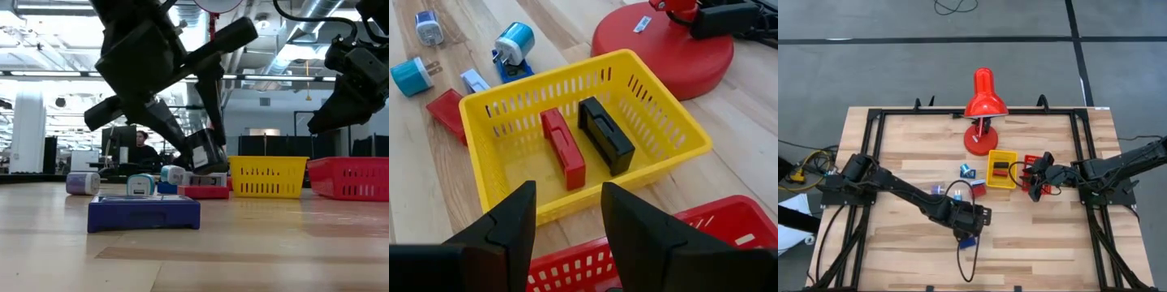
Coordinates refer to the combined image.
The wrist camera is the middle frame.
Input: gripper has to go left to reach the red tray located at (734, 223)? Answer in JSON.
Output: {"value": false}
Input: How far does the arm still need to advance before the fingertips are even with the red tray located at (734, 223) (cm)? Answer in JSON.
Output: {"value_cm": 3.7}
